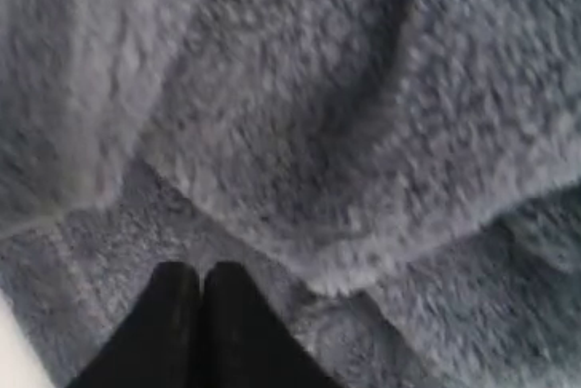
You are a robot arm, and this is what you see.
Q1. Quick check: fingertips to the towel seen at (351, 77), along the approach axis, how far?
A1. About 1.1 in.

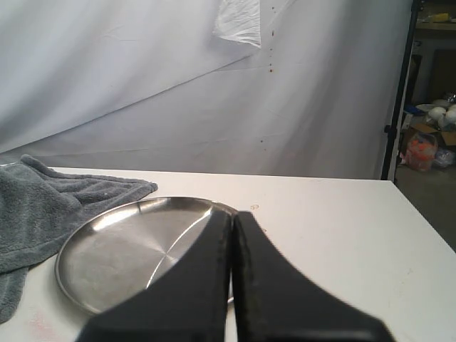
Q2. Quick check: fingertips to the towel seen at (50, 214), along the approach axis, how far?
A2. About 13.0 in.

